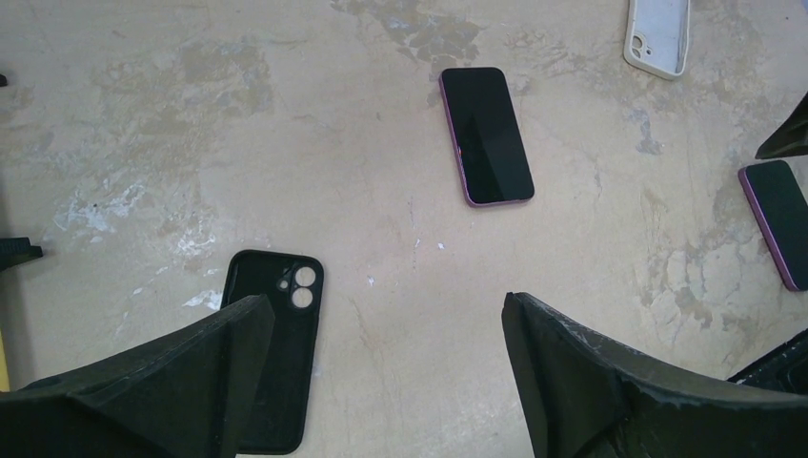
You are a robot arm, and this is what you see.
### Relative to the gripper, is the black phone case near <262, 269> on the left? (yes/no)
yes

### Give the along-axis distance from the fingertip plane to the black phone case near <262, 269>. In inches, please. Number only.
4.8

